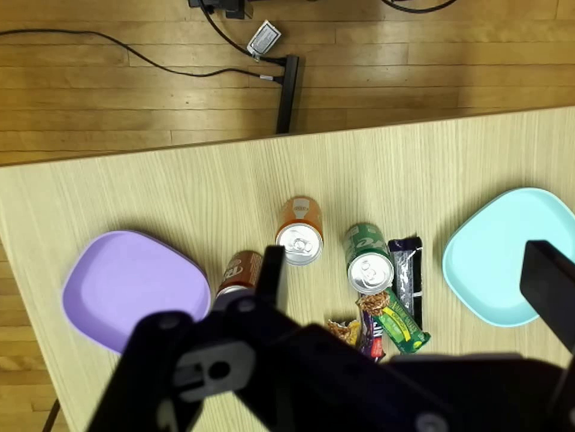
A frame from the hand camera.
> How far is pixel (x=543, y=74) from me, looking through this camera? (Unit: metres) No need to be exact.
1.19 m
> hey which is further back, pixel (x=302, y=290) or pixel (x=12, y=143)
pixel (x=12, y=143)
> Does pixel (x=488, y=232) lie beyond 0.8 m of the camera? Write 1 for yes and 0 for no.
0
